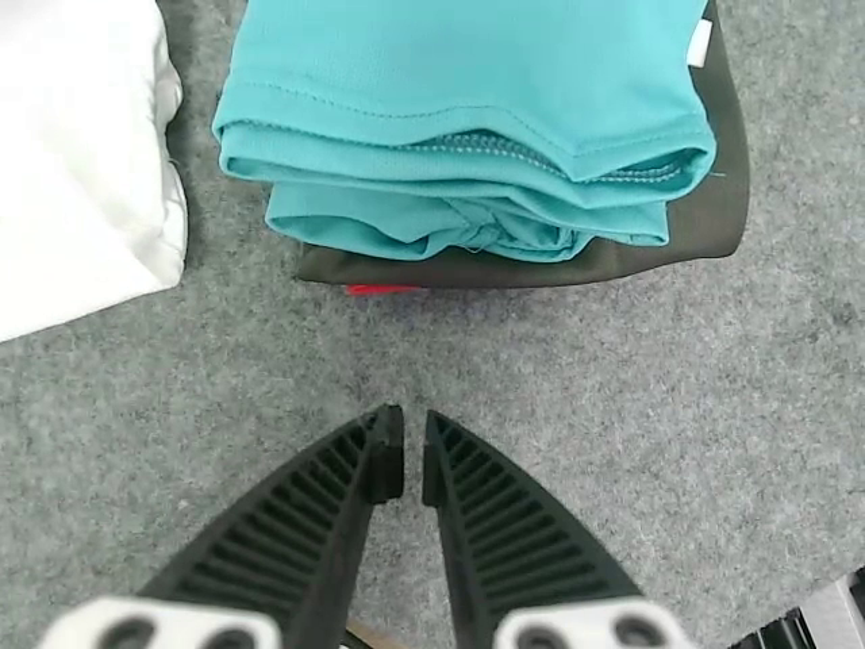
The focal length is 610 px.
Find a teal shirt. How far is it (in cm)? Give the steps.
Pixel: (460, 80)
Opposite edges: (215, 131), (710, 131)
Span in pixels = 710 - 215 = 495 px
Real span: about 14.3 cm
Distance from the camera = focal length * real span / span in pixels = 610 * 14.3 / 495 = 17.6 cm
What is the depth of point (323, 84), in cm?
17.7
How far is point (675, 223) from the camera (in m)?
0.204
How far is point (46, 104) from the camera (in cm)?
20.4
